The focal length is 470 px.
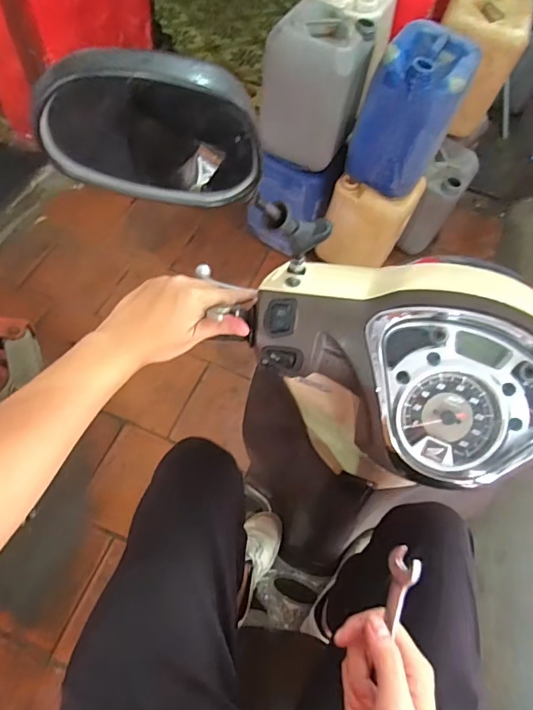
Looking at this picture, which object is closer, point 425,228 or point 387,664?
point 387,664

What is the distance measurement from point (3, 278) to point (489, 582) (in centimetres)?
175.5

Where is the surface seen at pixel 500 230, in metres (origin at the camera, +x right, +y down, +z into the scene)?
(1.077, -0.573, 2.160)

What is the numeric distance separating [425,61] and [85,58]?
128.5 centimetres

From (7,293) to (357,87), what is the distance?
4.190 feet

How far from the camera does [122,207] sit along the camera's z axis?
73.78 inches

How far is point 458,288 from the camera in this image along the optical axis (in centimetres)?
45.9

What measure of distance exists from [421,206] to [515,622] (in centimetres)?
138.4

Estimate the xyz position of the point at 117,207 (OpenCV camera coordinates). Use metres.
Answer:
(-0.592, -0.587, 1.869)

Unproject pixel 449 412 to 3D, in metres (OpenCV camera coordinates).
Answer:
(0.172, 0.054, 0.440)

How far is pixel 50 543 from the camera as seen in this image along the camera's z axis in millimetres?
1293

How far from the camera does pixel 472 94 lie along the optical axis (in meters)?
1.667

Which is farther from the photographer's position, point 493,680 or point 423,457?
point 493,680

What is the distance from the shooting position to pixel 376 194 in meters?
1.544

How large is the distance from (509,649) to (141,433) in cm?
114.8

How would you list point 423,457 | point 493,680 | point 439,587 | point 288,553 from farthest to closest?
point 493,680
point 288,553
point 439,587
point 423,457

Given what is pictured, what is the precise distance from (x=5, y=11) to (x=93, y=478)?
1.544 meters

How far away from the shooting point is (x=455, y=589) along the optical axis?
20.52 inches

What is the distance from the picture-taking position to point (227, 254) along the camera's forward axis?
5.882 feet

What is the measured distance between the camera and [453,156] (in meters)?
1.735

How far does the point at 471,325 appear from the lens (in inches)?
17.12

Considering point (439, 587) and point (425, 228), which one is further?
point (425, 228)

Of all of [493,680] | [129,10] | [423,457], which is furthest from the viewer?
[129,10]
